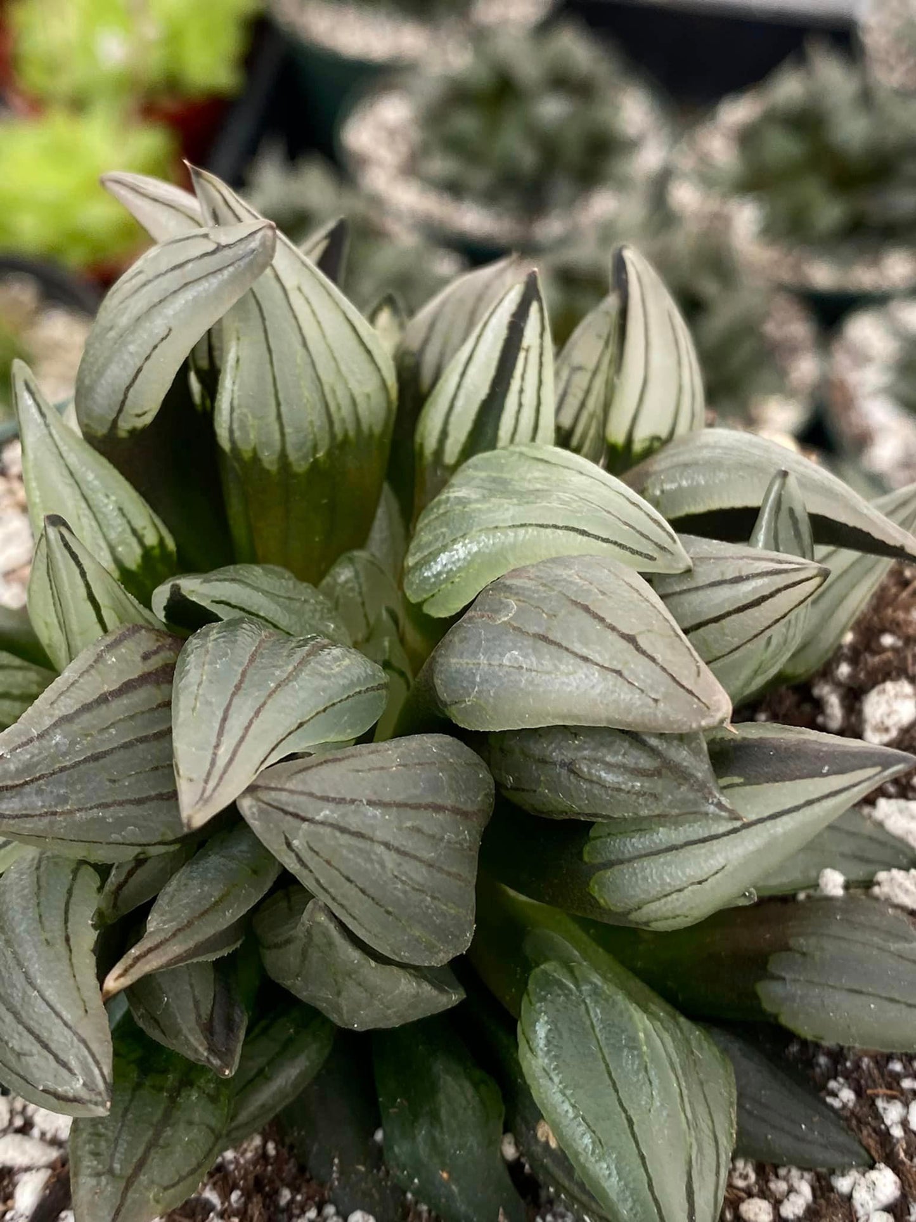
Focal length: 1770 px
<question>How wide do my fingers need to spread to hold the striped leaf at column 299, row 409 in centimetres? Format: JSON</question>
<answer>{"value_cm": 1.5}</answer>
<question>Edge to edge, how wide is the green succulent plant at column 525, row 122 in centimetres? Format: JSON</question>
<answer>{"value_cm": 4.3}</answer>
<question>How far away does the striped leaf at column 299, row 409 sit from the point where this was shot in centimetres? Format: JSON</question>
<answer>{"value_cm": 14.1}</answer>
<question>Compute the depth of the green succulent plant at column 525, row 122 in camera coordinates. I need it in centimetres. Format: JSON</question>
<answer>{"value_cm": 36.4}</answer>
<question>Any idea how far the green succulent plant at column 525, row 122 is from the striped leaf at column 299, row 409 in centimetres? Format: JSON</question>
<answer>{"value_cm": 24.0}</answer>
